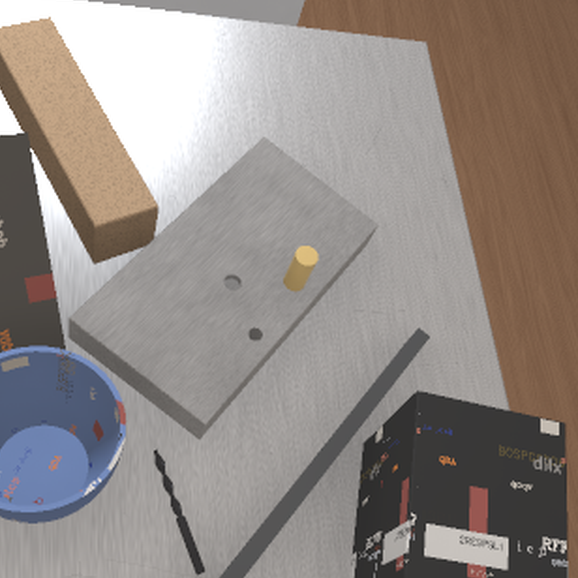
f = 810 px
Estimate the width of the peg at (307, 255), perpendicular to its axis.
0.5 inches
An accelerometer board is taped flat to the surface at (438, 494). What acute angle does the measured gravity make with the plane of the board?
90 deg
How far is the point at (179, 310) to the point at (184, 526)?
4.3 inches
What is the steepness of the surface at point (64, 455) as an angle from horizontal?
0 deg
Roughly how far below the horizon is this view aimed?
59 deg
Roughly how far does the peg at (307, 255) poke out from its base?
1.1 inches
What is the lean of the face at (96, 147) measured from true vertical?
90 deg
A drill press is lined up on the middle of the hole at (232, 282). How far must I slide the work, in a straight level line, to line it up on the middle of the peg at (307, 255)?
1.3 inches
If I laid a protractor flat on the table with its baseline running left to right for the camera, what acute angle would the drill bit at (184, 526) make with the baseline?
67 deg
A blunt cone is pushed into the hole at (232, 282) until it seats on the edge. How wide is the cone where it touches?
0.4 inches
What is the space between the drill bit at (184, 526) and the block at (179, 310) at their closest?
0.7 inches
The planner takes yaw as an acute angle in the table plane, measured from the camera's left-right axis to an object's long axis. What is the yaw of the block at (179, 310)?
54 deg
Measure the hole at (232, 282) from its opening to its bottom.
0.2 inches
